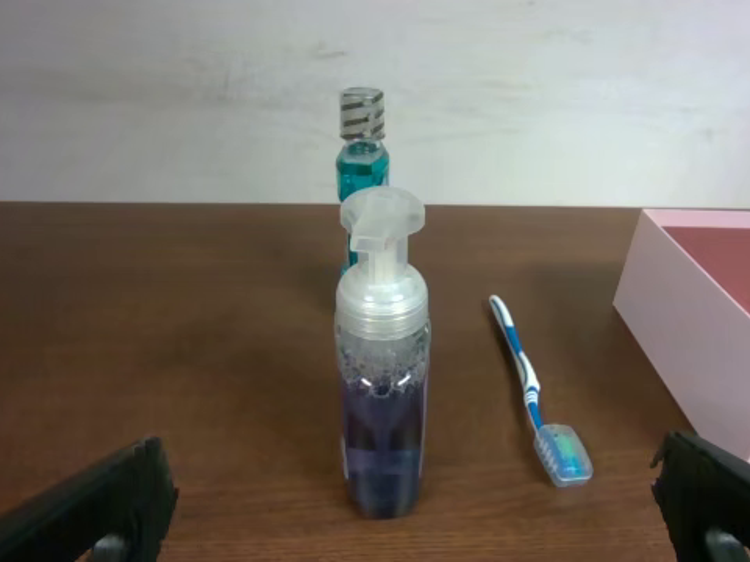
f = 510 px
To reach the teal bottle seen at (361, 163) starting at the blue toothbrush seen at (560, 447), which would be the wrong way to move in the image, left or right? Right
Which side of the teal bottle seen at (361, 163), right or left in the image, would need padding to protect it from a sideways knock against the blue toothbrush seen at (560, 447)? Right
If your eyes travel up the frame, which of the teal bottle seen at (361, 163) or the blue toothbrush seen at (560, 447) is the final one they meet? The teal bottle
